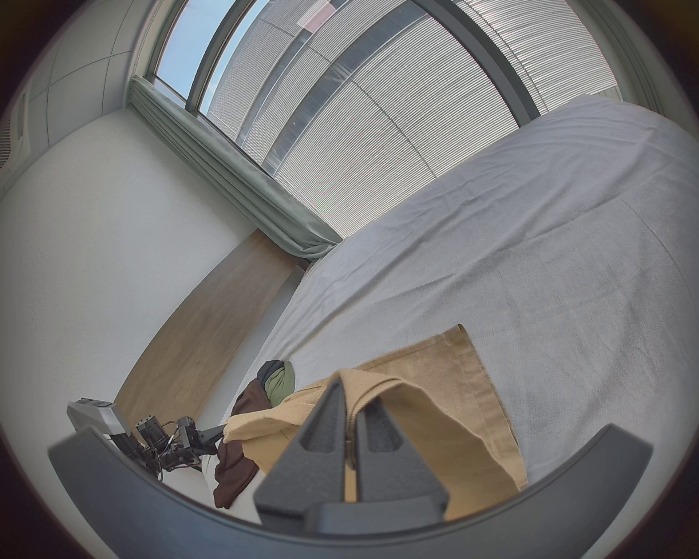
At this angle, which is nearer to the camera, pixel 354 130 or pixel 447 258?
pixel 447 258

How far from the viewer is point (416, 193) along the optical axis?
2.785 ft

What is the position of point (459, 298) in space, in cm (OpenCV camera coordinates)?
(18.8, 3.2, 29.1)

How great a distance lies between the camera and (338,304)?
61.7cm

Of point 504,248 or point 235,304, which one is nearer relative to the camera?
point 504,248

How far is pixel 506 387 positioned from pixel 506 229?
0.290 metres

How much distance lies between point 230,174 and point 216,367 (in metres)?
1.163

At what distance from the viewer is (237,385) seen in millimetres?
806

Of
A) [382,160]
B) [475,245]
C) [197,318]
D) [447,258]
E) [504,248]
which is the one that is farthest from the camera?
[382,160]

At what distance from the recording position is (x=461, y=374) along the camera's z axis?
205 mm

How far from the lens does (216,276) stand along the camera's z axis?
951 mm

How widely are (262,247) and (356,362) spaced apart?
111.6 centimetres

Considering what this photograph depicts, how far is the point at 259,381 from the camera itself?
0.531 meters

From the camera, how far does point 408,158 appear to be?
34.82 inches

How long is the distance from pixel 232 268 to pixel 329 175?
2.682 feet

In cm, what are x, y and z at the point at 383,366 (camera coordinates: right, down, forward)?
(6.0, 15.0, 30.8)

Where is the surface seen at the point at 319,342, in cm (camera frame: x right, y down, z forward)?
(-9.0, 18.7, 54.0)

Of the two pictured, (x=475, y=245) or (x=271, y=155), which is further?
(x=271, y=155)

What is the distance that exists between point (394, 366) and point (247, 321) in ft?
3.134

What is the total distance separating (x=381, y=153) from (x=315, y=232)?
0.637 m

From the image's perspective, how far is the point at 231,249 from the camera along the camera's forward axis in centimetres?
110.2

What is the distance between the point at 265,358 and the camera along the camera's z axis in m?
0.750

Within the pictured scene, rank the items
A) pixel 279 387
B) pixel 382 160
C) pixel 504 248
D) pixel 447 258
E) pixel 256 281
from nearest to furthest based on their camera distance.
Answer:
pixel 504 248 → pixel 447 258 → pixel 279 387 → pixel 382 160 → pixel 256 281
